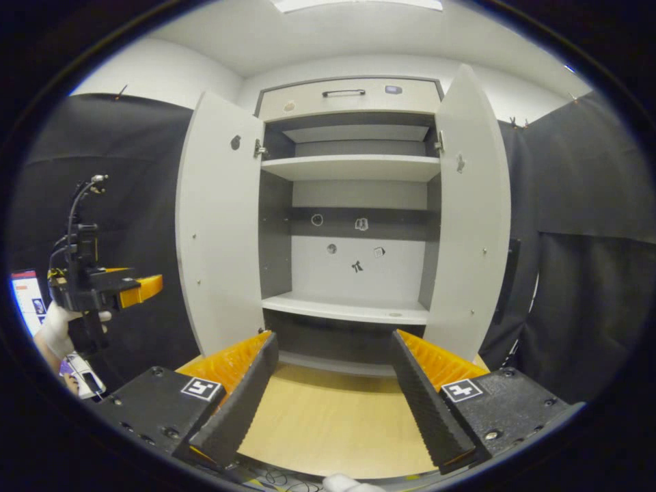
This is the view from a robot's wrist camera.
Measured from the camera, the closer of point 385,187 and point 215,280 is point 215,280.
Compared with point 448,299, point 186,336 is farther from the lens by 432 millimeters.
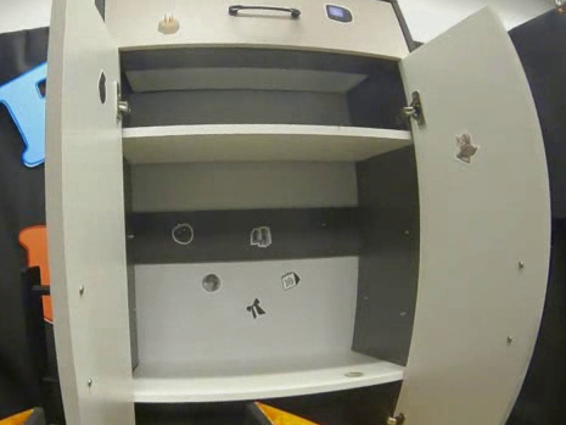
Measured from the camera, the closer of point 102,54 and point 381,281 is point 102,54.
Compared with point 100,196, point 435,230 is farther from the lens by 188 millimeters.
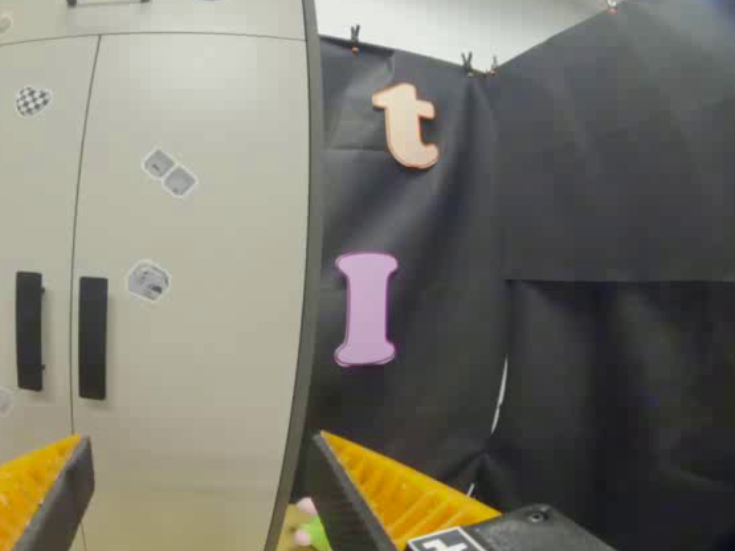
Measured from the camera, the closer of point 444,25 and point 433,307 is point 433,307.
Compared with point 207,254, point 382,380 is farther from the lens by 699 millimeters.
